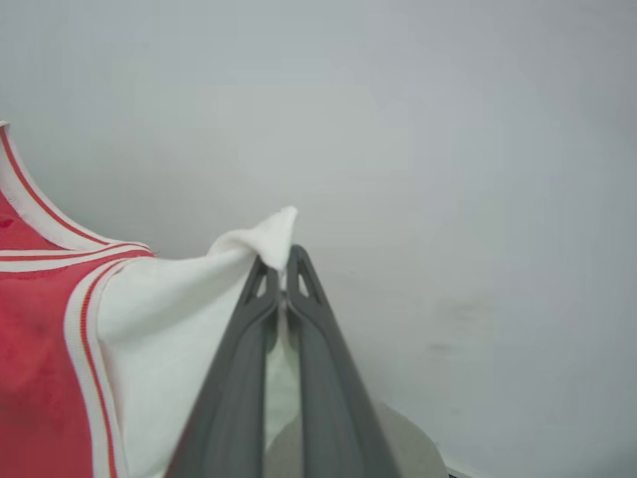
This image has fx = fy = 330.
Operator: Which sits further from the lens, the spot at (582,320) or the spot at (636,167)? Reply in plain English.
Robot: It's the spot at (582,320).
Operator: What depth would a depth sensor at the camera report for the spot at (497,338)? Reply in plain English.
Robot: Looks like 62.6 centimeters.
Operator: Straight-line distance, the spot at (545,334) to the spot at (551,141)? Reply in plain English.
Robot: Around 34.1 centimeters, point to point.
